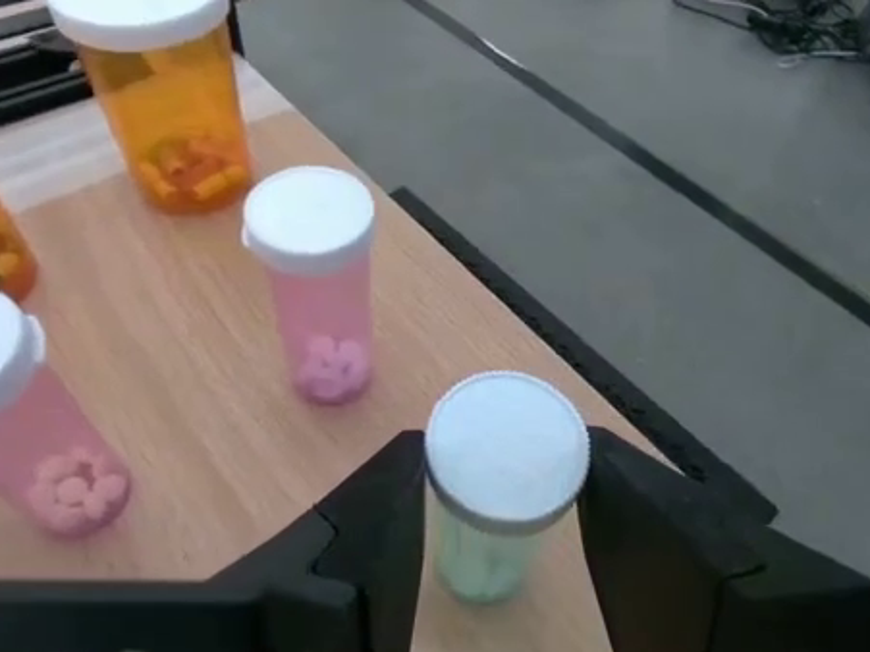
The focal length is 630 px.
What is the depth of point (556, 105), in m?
1.972
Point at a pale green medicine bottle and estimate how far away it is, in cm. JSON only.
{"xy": [506, 442], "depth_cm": 9.8}
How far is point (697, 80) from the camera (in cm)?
211.6
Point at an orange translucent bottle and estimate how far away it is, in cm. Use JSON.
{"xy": [151, 45], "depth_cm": 16.0}
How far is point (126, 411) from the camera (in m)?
0.165
